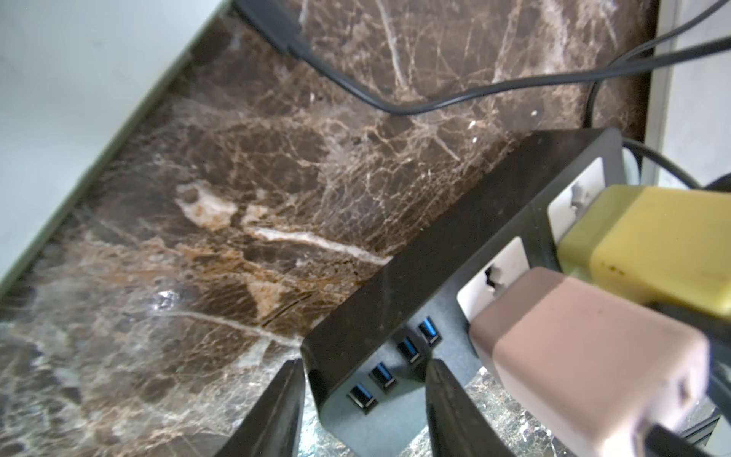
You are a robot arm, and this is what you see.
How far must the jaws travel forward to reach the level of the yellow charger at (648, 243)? The yellow charger at (648, 243) is 0.013 m ahead.
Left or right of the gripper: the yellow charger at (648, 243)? Should be right.
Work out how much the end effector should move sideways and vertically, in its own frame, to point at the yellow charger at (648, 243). Shift 0.098 m right and 0.044 m up.
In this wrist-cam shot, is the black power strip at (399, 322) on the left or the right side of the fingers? Right, judging by the image.
